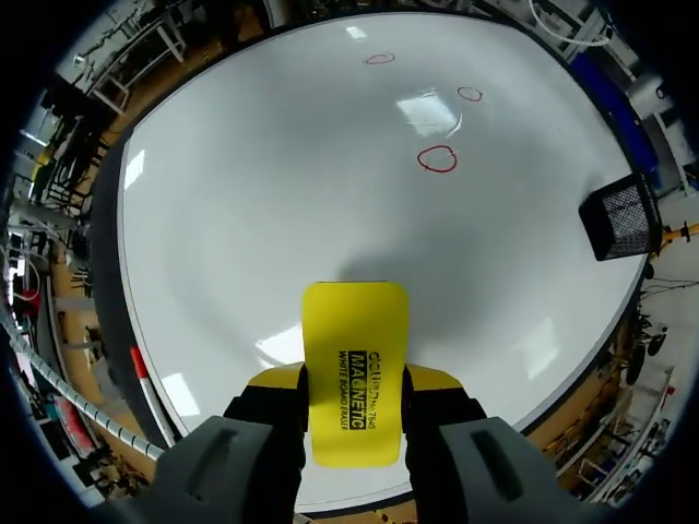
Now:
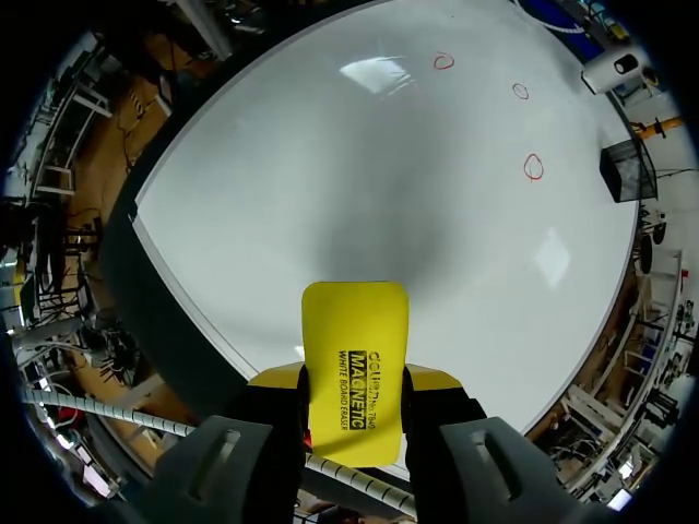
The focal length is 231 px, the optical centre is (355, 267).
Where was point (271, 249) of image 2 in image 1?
[167, 179]
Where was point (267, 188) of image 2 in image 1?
[187, 138]
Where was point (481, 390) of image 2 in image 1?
hidden
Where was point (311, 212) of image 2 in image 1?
[196, 159]
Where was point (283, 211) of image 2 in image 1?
[185, 155]
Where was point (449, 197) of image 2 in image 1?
[293, 163]
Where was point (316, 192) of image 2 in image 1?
[206, 146]
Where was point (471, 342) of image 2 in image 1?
[260, 324]
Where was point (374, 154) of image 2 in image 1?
[254, 123]
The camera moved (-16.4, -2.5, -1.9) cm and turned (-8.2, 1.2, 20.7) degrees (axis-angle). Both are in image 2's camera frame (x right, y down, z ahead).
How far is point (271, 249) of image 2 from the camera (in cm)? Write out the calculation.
Same point in image 1: (167, 179)
Lens distortion: too large to triangulate
Estimated depth ≈ 18.0 cm
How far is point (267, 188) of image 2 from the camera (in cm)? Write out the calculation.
Same point in image 1: (187, 138)
Lens distortion: too large to triangulate
Estimated depth ≈ 17.7 cm
